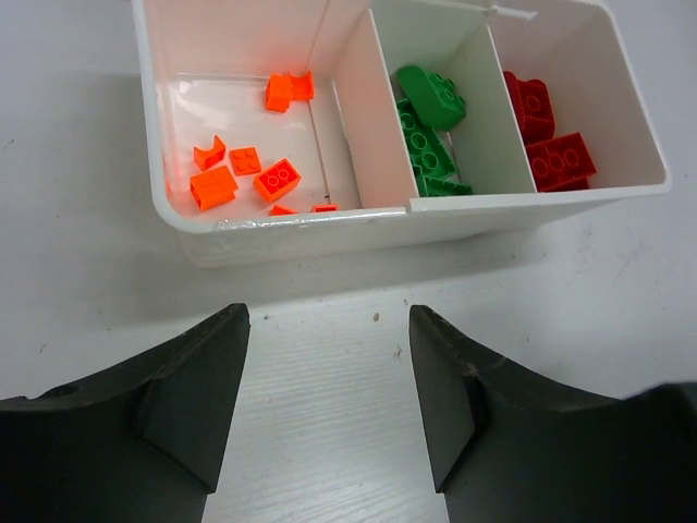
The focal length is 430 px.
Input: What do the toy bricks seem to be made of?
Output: Hard plastic
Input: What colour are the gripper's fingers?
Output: The gripper's fingers are black.
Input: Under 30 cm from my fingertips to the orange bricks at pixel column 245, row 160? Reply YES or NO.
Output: YES
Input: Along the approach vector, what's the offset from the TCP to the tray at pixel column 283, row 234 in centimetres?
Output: around 4.7 cm
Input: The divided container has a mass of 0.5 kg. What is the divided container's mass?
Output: The divided container's mass is 0.5 kg.
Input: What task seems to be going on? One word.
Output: Sorting
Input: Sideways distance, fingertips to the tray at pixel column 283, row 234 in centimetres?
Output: left by 2.4 cm
